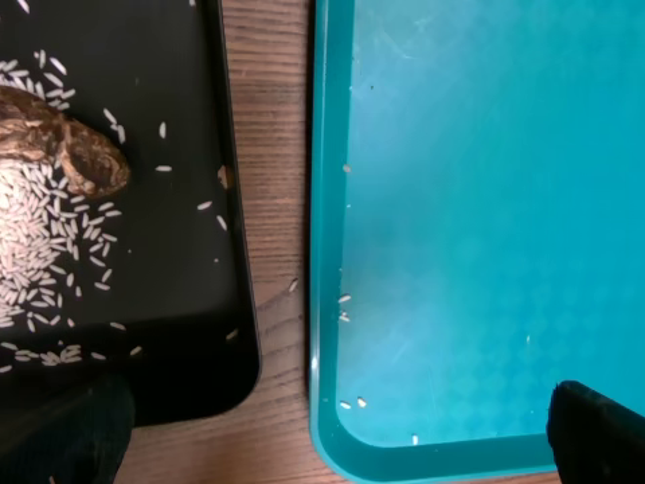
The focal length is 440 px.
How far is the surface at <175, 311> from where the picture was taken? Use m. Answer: In this image, the depth of the surface at <175, 311> is roughly 0.207m.
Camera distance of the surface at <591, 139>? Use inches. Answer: Relative to the camera, the surface at <591, 139> sits at a depth of 8.0in.
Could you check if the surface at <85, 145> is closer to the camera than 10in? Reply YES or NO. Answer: YES
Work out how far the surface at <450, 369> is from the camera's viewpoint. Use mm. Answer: The surface at <450, 369> has a depth from the camera of 235mm.
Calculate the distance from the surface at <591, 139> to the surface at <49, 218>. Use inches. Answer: The real-world distance between the surface at <591, 139> and the surface at <49, 218> is approximately 9.8in.
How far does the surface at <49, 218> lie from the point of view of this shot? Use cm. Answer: The range from the camera to the surface at <49, 218> is 18.6cm.
